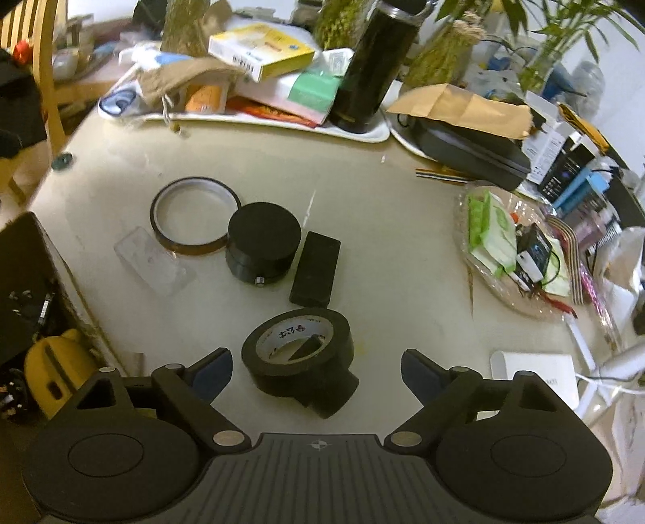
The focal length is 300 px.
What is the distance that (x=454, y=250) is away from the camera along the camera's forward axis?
34.4 cm

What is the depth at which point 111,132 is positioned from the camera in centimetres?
28.9

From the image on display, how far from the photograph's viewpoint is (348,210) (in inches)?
12.71

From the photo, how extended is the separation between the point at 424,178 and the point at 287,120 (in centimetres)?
21.0

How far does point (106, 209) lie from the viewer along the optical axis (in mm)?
239

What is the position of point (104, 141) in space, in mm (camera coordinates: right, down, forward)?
(-271, -175, 279)

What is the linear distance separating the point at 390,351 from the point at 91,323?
226mm

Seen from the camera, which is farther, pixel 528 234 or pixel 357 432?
pixel 528 234

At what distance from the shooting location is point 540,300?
0.329m

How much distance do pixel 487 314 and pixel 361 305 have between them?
0.528ft

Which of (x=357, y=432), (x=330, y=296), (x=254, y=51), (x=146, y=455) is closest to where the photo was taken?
(x=146, y=455)

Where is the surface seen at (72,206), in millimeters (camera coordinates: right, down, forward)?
(-256, -77, 228)

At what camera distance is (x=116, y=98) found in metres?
0.255

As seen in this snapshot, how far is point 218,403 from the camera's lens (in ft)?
0.638

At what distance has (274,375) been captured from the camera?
167mm

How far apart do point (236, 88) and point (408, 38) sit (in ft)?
0.762

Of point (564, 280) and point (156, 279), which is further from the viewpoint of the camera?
point (564, 280)

